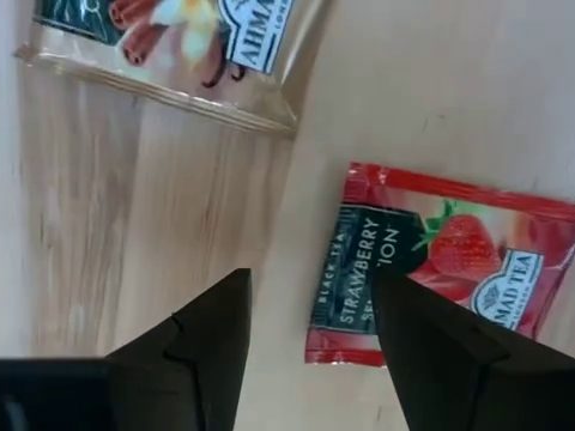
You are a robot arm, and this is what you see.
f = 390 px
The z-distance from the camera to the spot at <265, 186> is 11.4 centimeters.
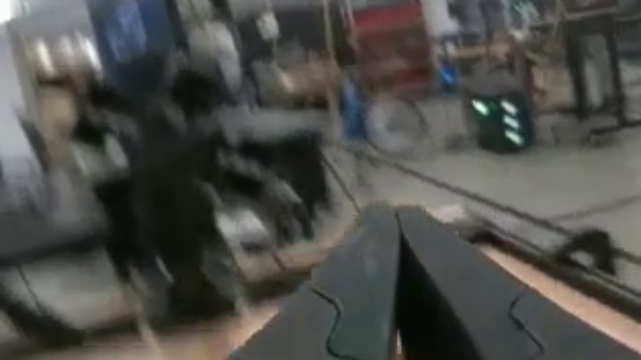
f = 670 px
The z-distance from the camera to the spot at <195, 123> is 60.7 centimeters.
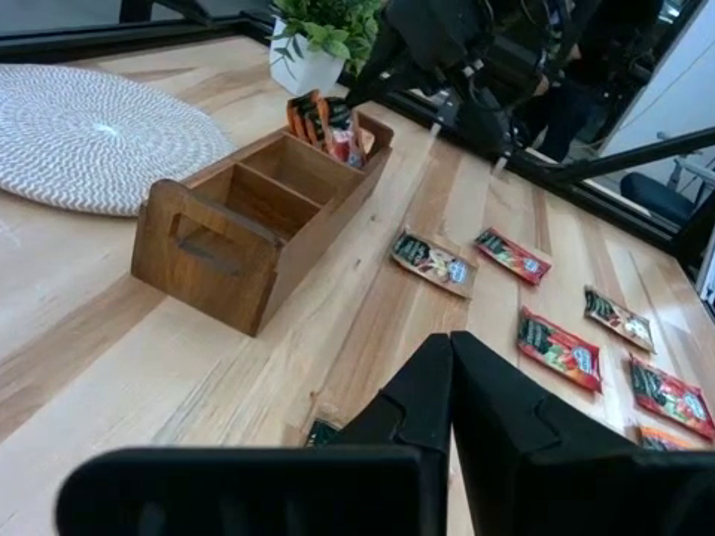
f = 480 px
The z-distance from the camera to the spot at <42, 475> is 19.0 centimeters.
